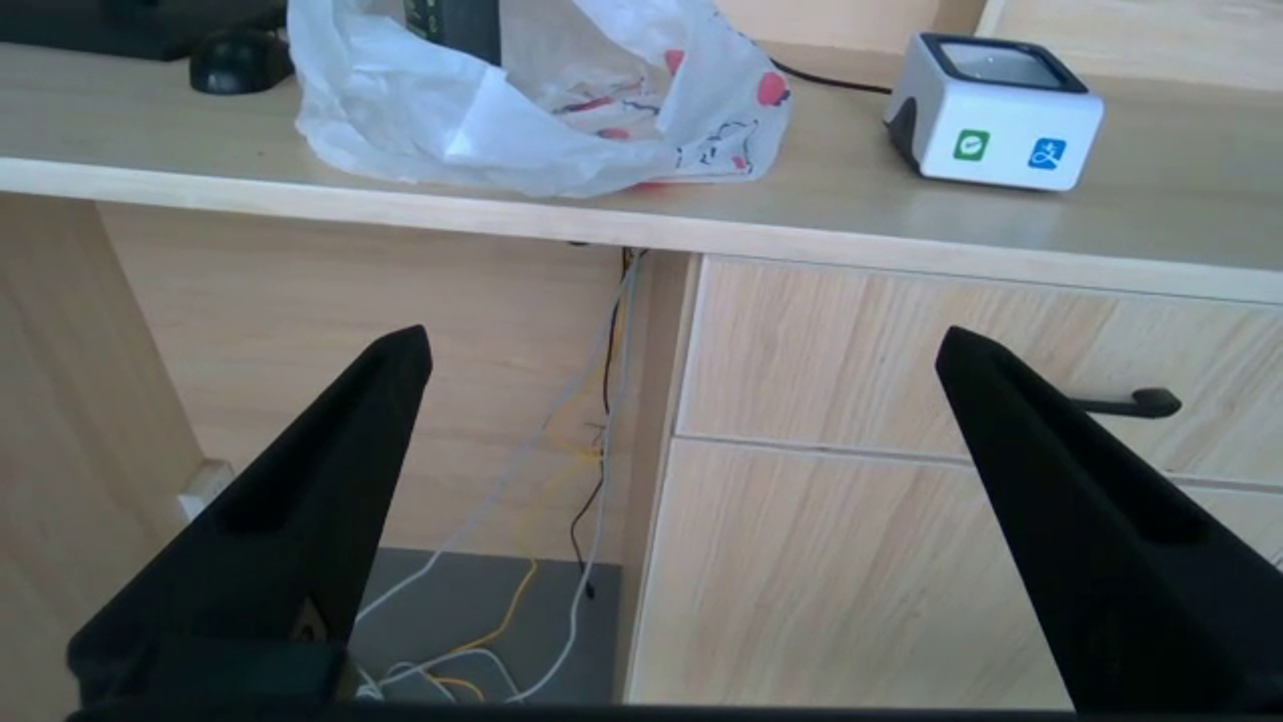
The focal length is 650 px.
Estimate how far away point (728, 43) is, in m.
0.408
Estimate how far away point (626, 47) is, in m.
0.471
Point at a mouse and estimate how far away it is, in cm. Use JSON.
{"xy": [243, 67], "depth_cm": 41.9}
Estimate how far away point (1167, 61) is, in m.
0.667
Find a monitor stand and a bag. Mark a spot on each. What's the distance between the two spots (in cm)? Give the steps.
Monitor stand: pixel (131, 29), depth ≈ 49.9 cm
Bag: pixel (634, 97), depth ≈ 46.1 cm
Gap across the image ≈ 39.5 cm
Depth gap = 49.9 − 46.1 = 3.8 cm
Distance = √(gap across the image² + depth gap²) = √(39.5² + 3.8²) = 39.7 cm
